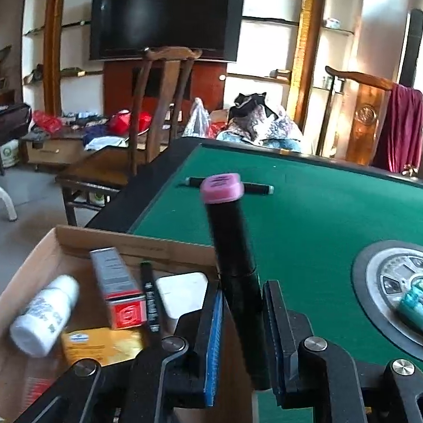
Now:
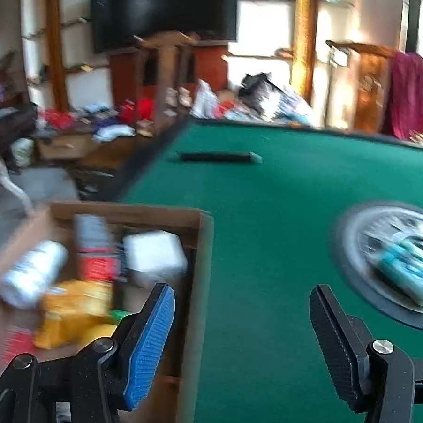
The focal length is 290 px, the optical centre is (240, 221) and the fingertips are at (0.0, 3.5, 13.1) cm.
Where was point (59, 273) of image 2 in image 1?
[72, 311]
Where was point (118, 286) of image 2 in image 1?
[150, 336]
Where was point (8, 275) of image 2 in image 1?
[24, 320]
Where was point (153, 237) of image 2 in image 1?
[184, 279]
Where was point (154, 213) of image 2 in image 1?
[179, 249]
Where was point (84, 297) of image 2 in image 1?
[112, 350]
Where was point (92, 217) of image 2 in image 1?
[112, 251]
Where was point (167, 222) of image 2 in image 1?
[195, 261]
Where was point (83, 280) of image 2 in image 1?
[110, 327]
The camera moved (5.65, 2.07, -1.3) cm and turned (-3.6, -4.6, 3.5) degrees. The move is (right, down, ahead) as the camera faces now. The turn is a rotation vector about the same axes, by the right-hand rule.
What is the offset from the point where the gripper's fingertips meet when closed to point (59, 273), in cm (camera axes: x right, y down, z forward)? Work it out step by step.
In image 1: (72, 311)
Lens distortion: too large to triangulate
Depth by eye ≈ 25.1 cm
Right of the camera ≈ -18.5 cm
Down from the camera ≈ 5.2 cm
From the fingertips = (right, down, depth) - fingertips = (-18.5, 5.2, 25.1) - (0.0, 3.5, 13.1) = (-18.5, 1.7, 12.0) cm
Is that point where the fingertips would close? no
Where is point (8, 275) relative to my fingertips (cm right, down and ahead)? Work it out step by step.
In image 1: (24, 320)
Lens distortion: too large to triangulate
Depth by eye ≈ 18.5 cm
Right of the camera ≈ -19.7 cm
Down from the camera ≈ 4.6 cm
From the fingertips = (right, down, depth) - fingertips = (-19.7, 4.6, 18.5) - (0.0, 3.5, 13.1) = (-19.7, 1.1, 5.4) cm
Is that point where the fingertips would close? no
